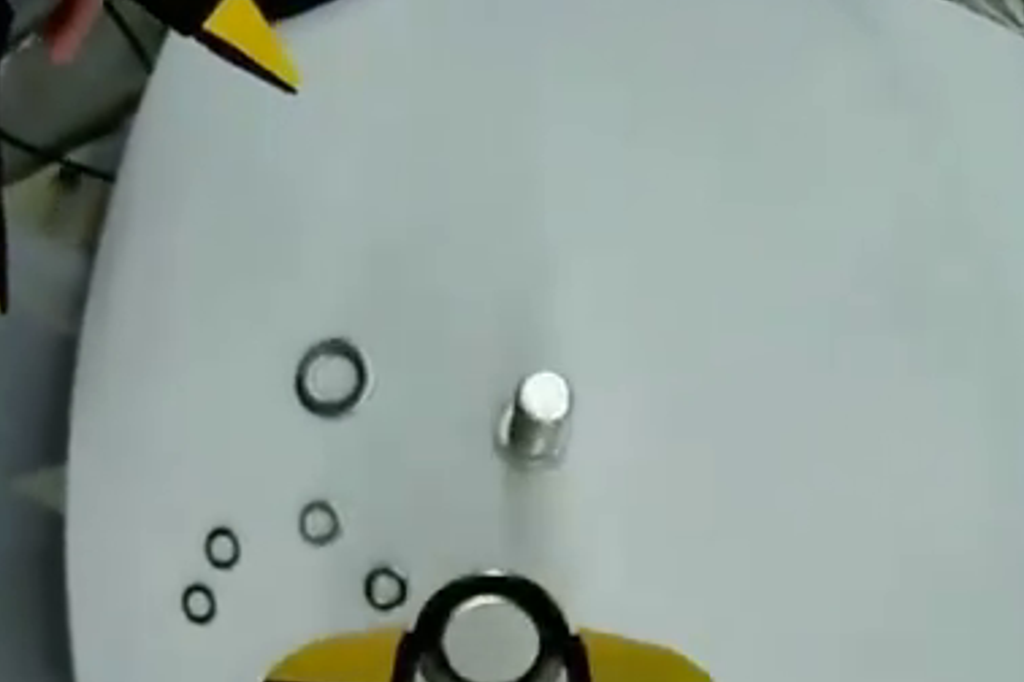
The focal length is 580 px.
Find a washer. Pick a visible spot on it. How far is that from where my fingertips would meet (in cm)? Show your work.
Where the fingertips would meet: pixel (486, 649), depth ≈ 12.5 cm
Washer: pixel (331, 347), depth ≈ 25.2 cm
Ahead = object depth - fingertip depth = 25.2 - 12.5 = 12.7 cm
Right of the fingertips ≈ -6.6 cm
Down from the fingertips ≈ -7.9 cm
Straight-line distance = √(ahead² + right² + down²) = √(12.7² + (-6.6)² + (-7.9)²) = 16.3 cm
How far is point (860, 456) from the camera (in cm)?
22.8
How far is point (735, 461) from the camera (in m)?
0.231
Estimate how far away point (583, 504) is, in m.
0.229
